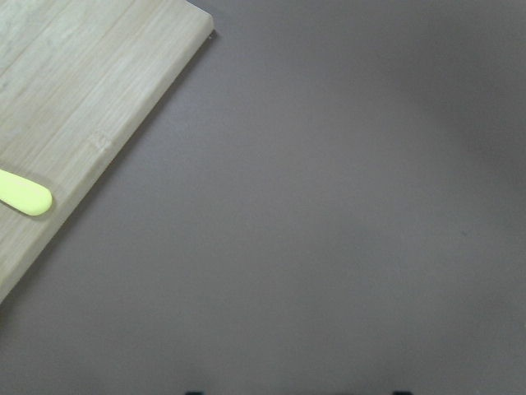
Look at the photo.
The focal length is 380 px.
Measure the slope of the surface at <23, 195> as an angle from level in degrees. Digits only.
8

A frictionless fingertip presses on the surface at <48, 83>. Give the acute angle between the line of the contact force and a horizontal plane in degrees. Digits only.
89

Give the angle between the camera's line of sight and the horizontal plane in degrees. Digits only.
76

